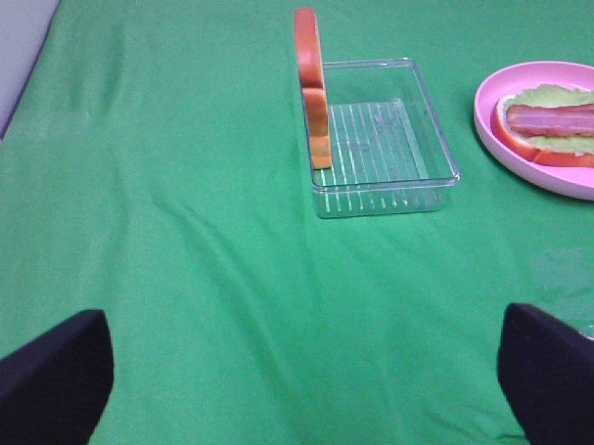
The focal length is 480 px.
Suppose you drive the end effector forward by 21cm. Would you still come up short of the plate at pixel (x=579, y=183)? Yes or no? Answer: yes
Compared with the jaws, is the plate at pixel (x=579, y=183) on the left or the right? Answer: right
